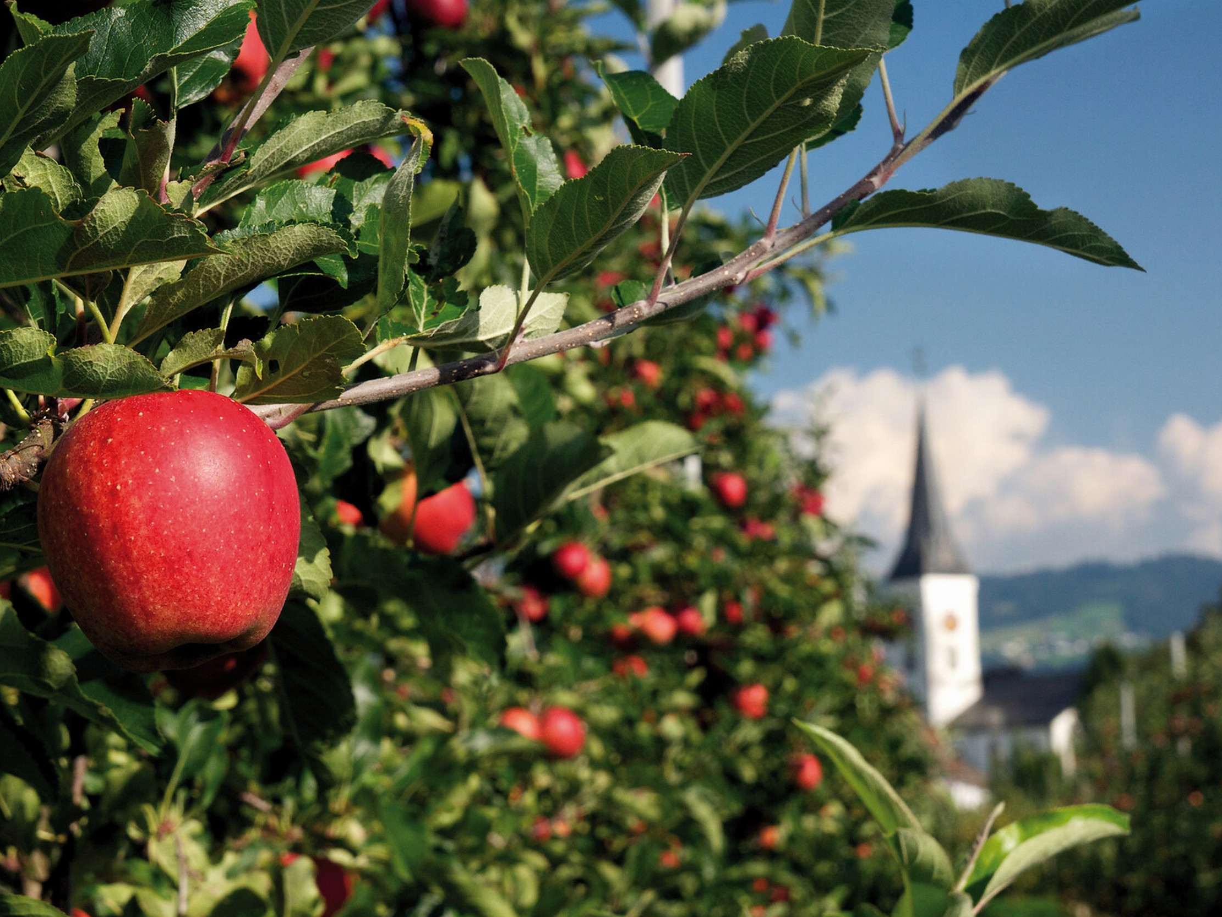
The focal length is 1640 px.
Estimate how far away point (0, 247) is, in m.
0.46
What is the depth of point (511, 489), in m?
0.47
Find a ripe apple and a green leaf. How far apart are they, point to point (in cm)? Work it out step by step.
Ripe apple: pixel (170, 527), depth ≈ 46.3 cm
Green leaf: pixel (985, 217), depth ≈ 46.5 cm
Offset across the image ≈ 24.7 cm
Depth offset = 46.5 − 46.3 = 0.2 cm
Distance = √(offset across the image² + depth offset²) = √(24.7² + 0.2²) = 24.7 cm
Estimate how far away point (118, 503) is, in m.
0.46
